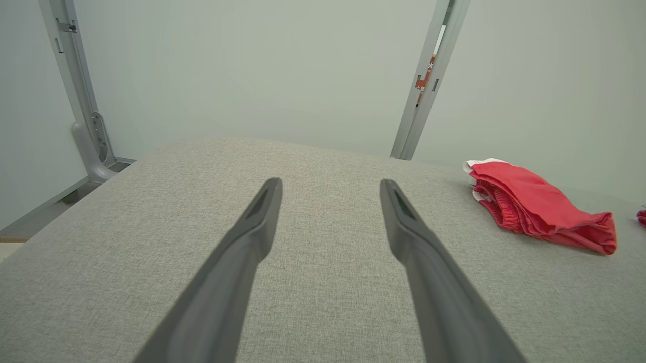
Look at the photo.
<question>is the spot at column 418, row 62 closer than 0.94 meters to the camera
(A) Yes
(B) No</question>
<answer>A</answer>
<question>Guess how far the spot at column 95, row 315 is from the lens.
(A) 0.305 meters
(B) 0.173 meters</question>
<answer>B</answer>
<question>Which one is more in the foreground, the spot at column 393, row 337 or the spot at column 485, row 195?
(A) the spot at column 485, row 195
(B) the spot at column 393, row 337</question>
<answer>B</answer>
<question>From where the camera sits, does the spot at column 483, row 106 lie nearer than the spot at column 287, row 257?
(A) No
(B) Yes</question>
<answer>A</answer>
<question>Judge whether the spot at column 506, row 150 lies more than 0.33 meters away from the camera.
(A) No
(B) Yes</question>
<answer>B</answer>
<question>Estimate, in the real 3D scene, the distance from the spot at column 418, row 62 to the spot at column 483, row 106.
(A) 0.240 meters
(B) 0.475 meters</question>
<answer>A</answer>
